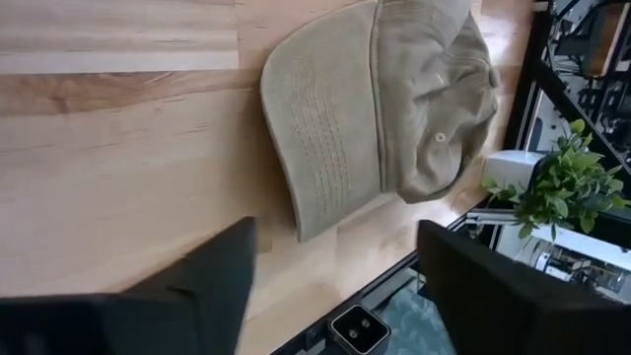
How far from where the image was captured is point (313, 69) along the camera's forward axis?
197 mm

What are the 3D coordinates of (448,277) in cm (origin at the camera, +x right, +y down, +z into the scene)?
(3.4, 2.6, 8.4)

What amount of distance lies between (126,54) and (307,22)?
11.4cm

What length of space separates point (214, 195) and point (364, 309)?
0.680 ft

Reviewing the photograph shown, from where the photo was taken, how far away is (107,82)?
0.143 metres

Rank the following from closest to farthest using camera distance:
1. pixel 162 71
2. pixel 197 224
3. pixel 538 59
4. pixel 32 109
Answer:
1. pixel 32 109
2. pixel 162 71
3. pixel 197 224
4. pixel 538 59

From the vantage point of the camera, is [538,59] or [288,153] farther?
[538,59]

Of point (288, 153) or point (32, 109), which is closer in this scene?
point (32, 109)

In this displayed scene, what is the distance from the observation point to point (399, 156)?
0.232 m

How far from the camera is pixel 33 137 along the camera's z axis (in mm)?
131

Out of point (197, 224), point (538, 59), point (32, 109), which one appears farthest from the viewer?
point (538, 59)

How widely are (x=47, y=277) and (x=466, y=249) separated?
181 millimetres

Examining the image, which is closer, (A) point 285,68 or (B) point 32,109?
(B) point 32,109

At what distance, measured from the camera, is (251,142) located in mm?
207

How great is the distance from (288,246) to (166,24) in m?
0.177

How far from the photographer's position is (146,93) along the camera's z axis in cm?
15.6

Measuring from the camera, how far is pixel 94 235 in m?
0.158

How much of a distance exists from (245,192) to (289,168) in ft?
0.160

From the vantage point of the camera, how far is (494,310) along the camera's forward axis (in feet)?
0.221

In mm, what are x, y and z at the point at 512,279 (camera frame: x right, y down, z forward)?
(40, 20, 65)

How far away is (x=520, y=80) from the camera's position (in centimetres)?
53.5

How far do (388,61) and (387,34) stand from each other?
21 millimetres

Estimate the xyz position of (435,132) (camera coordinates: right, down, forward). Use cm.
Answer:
(9.5, -3.9, 25.9)
